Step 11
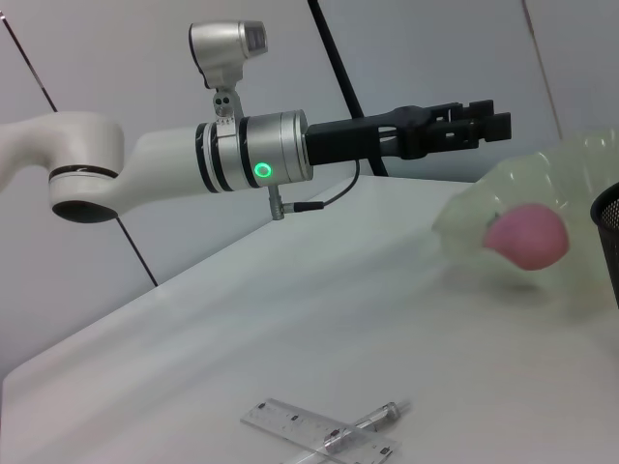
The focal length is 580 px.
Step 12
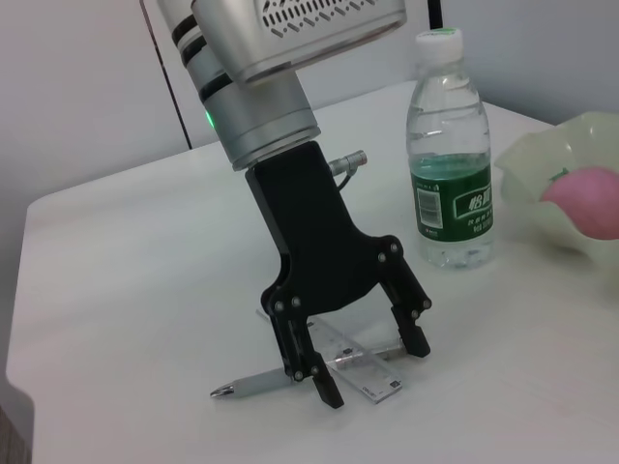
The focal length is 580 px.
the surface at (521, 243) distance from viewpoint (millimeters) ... 476
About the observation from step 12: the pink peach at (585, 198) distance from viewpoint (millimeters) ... 421
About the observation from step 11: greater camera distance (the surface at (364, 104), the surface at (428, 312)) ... surface at (364, 104)
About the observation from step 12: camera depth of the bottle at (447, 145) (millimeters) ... 410
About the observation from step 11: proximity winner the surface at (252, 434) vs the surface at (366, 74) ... surface at (252, 434)
